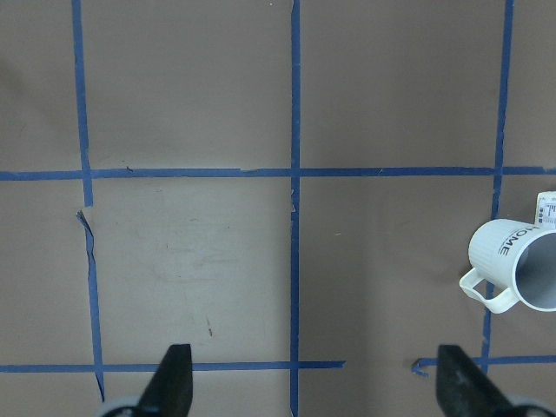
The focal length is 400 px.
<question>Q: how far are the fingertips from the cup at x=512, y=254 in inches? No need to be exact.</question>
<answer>13 inches</answer>
